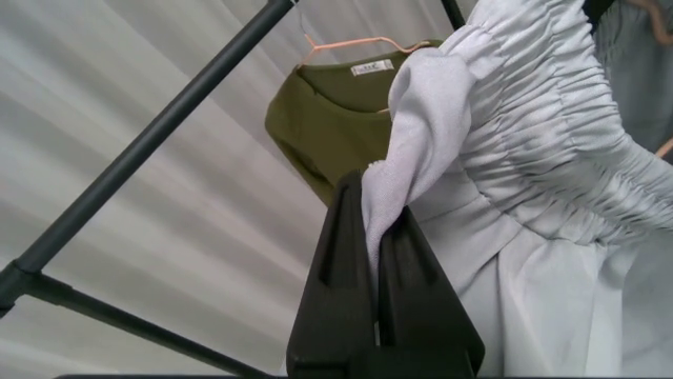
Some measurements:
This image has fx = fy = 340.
closest to lens, the spot at [33, 107] or the spot at [268, 230]: The spot at [33, 107]
camera distance difference the spot at [264, 110] vs the spot at [92, 101]: 249 mm
the spot at [249, 86] depth value: 1034 mm
the spot at [34, 199] vs the spot at [368, 85] depth delta: 297 mm
Distance (the spot at [33, 107], the spot at [92, 101]): 115 mm
measured distance the spot at [249, 86] to the spot at [264, 110]: 82 mm
